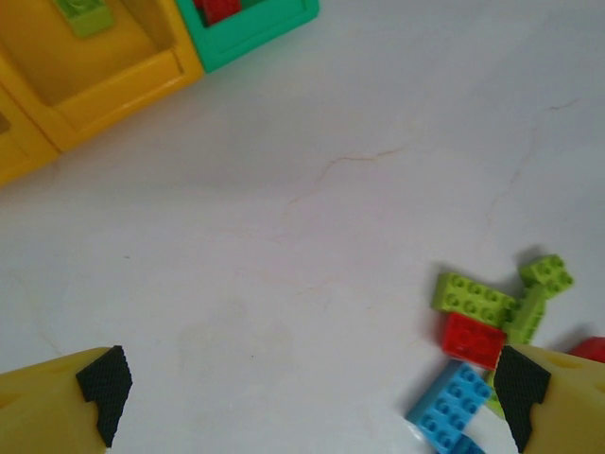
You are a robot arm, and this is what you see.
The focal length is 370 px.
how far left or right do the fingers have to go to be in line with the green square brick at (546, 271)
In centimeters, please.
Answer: I'd say 21.2 cm right.
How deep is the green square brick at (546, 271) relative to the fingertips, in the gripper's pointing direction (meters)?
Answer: 0.207 m.
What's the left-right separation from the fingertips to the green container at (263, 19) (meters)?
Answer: About 0.036 m left, I think.
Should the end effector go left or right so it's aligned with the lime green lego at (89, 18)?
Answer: For the lime green lego at (89, 18), it's left.
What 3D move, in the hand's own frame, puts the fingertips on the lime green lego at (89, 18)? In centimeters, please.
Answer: It's 17.1 cm left, 9.4 cm up and 26.1 cm forward.
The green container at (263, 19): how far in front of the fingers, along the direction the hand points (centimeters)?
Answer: Approximately 27.3 cm.
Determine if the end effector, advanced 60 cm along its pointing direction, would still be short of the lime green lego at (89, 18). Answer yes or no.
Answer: No
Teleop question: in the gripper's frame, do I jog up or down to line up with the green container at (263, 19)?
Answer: For pointing at the green container at (263, 19), the required vertical shift in gripper coordinates is up.
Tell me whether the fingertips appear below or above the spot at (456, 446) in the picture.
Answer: The fingertips appear above the spot at (456, 446) in the picture.
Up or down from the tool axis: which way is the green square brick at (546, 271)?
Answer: You'd move down.
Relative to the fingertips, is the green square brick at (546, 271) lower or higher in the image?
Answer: The green square brick at (546, 271) is higher in the image.
